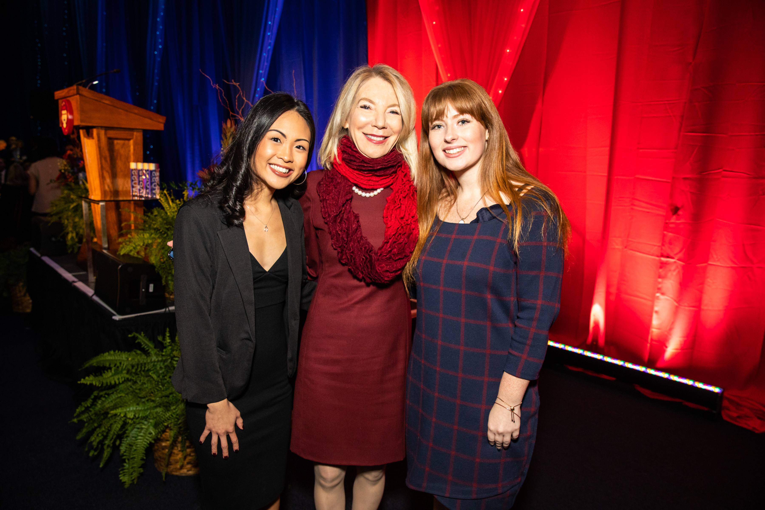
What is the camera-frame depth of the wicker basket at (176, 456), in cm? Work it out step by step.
Edge pixels: (169, 427), (169, 473)
Real size across the line of sight ~ 23.5 cm
Size in the image = 473 - 427 = 46 px
Focal length ~ 470 px
Distance = focal length * real size / size in the image = 470 * 23.5 / 46 = 240.1 cm
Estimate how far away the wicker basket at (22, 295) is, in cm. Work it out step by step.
Edge pixels: (19, 282), (23, 312)
Real size across the line of sight ~ 32.8 cm
Size in the image = sqrt((23 - 19)**2 + (312 - 282)**2) = 30 px
Distance = focal length * real size / size in the image = 470 * 32.8 / 30 = 513.9 cm
